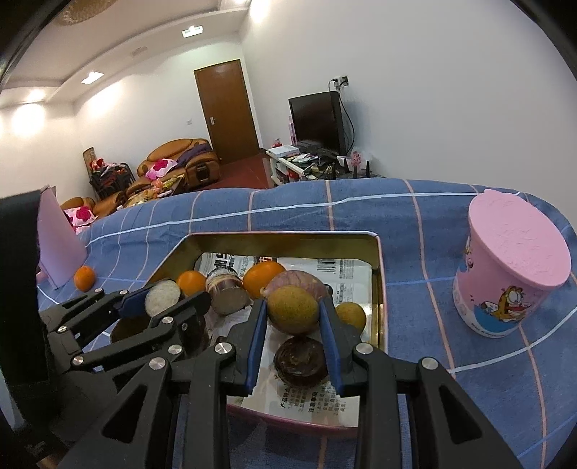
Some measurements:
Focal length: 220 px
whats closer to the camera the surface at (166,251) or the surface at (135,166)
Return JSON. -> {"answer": "surface at (166,251)"}
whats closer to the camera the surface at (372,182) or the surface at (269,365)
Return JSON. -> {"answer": "surface at (269,365)"}
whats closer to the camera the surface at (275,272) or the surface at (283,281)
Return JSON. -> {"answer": "surface at (283,281)"}
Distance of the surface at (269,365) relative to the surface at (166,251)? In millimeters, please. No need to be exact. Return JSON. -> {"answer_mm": 217}
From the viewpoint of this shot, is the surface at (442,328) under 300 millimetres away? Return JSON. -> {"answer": true}
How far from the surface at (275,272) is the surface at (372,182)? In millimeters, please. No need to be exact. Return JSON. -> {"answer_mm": 142}
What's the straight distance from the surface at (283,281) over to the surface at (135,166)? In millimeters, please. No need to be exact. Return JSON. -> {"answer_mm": 4488}
